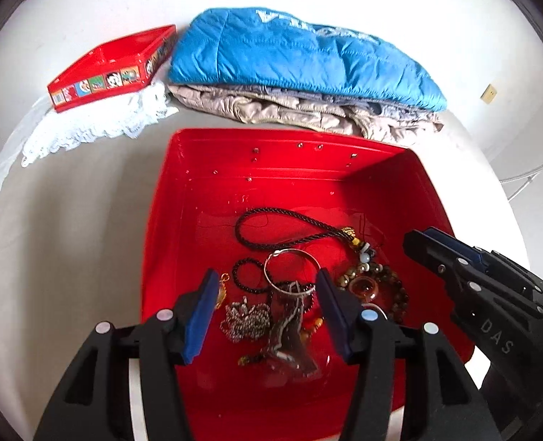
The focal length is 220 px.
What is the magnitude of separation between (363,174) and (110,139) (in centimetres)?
33.9

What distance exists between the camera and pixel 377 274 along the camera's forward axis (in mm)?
192

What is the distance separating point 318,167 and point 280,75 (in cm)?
13.6

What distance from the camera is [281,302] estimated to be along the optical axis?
168 millimetres

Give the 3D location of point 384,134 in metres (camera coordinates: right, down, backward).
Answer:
(0.169, -0.129, -0.279)

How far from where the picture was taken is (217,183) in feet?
0.722

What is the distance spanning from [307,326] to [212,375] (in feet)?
0.283

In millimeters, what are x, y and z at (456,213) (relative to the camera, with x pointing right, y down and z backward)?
(300, -12, -264)

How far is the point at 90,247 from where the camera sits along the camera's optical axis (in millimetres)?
164

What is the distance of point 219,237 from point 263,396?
144mm

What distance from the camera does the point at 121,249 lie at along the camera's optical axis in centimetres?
17.1

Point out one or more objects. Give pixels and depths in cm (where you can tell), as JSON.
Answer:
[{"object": "small red tin", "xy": [113, 74], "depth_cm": 22.2}, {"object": "silver bangle", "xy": [292, 271]}, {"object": "red bin", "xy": [202, 185], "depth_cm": 21.6}, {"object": "black braided cord", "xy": [284, 228]}, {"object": "blue jacket", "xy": [302, 57], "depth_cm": 23.4}]

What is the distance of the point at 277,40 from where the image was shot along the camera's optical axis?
22.7 cm

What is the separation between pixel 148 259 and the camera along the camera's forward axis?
0.111 meters

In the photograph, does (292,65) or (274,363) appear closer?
(274,363)

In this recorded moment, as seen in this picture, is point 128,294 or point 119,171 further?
point 119,171

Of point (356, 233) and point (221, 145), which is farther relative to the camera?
point (356, 233)

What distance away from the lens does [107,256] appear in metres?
0.165
